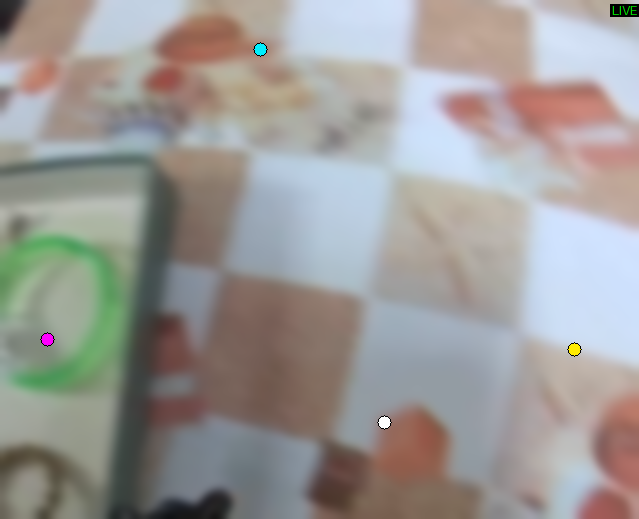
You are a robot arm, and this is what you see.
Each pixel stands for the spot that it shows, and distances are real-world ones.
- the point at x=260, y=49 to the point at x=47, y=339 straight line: 190 mm
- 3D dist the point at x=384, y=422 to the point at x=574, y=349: 88 mm
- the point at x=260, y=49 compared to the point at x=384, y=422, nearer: The point at x=384, y=422
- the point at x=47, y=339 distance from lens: 255 mm
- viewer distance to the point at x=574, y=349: 231 mm
